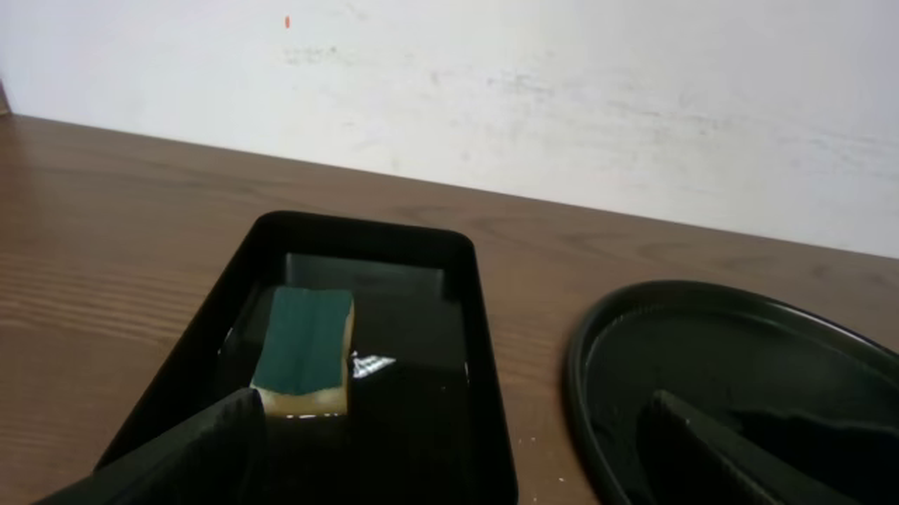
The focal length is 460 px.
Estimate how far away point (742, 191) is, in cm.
61.8
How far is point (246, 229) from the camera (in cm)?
44.4
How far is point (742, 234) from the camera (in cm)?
65.4
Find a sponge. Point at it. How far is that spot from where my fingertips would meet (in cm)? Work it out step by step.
Where the fingertips would meet: pixel (448, 414), depth ≈ 9.5 cm
Sponge: pixel (301, 378), depth ≈ 27.7 cm
Forward = object depth - fingertip depth = 27.7 - 9.5 = 18.2 cm
Right of the fingertips ≈ -9.1 cm
Down from the fingertips ≈ 4.2 cm
Distance = √(forward² + right² + down²) = √(18.2² + (-9.1)² + 4.2²) = 20.8 cm
